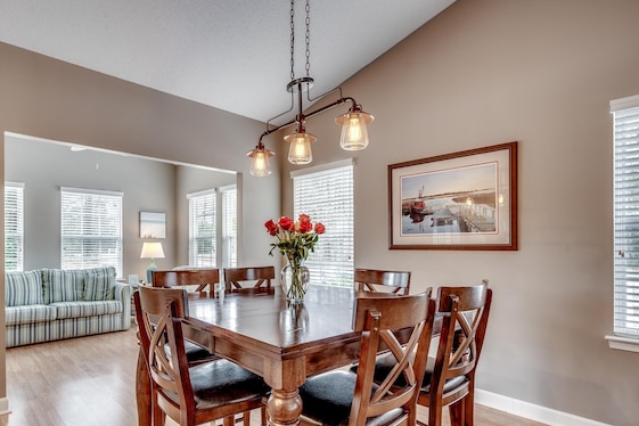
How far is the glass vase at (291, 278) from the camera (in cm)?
215.6
